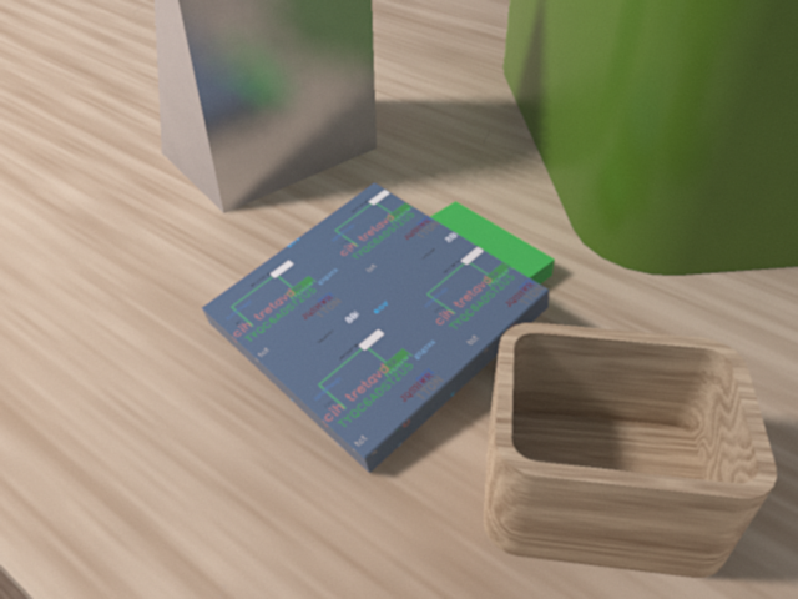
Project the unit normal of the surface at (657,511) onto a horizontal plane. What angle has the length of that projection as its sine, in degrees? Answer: 90°
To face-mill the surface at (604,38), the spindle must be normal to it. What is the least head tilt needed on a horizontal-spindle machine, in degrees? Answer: 0°
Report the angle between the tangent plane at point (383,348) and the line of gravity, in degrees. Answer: 81°
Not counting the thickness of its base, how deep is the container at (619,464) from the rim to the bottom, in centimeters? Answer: 4 centimeters
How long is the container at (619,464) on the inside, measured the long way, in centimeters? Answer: 6 centimeters
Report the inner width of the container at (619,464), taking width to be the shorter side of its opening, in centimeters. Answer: 5 centimeters
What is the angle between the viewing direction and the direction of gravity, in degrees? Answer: 46°
